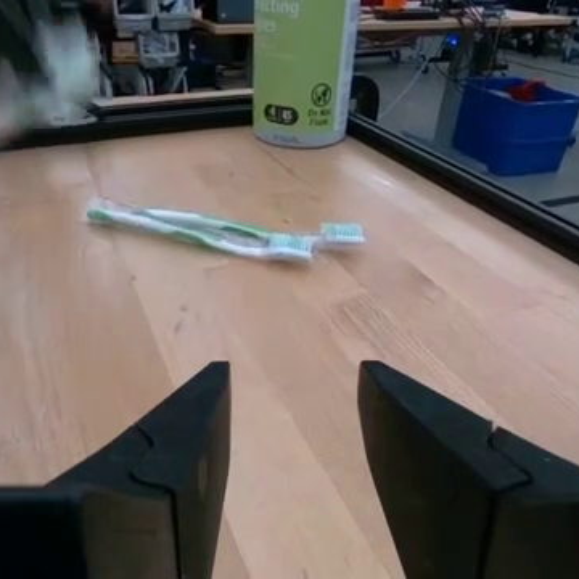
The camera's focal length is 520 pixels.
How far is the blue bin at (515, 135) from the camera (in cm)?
254.2
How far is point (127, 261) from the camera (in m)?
0.37
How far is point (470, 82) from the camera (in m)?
2.69
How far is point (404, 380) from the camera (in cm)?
9.4
